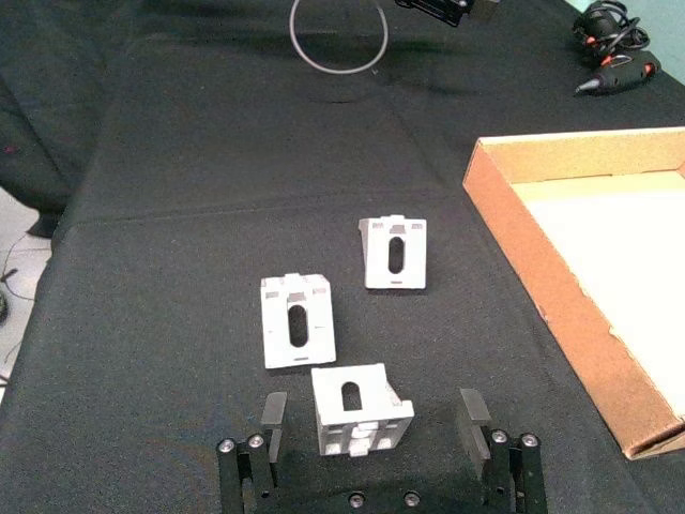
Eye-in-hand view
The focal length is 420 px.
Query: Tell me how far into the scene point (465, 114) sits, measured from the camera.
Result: Roughly 38.4 cm from the viewpoint.
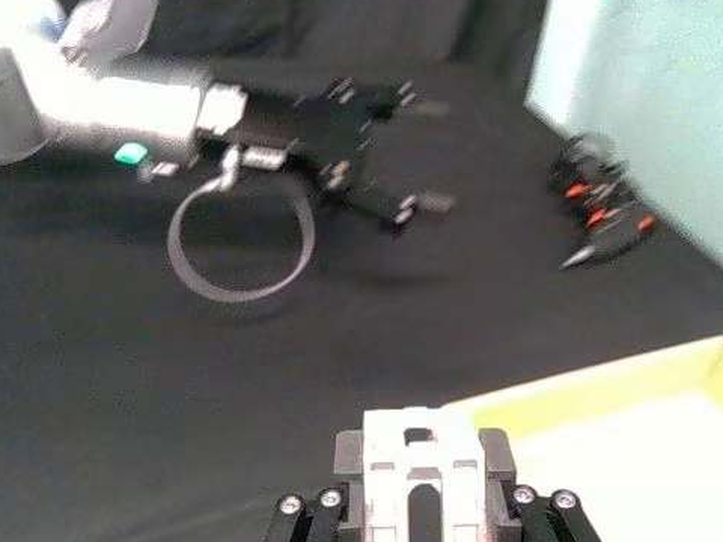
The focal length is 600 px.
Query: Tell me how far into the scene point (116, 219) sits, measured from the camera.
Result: Roughly 44.4 cm from the viewpoint.
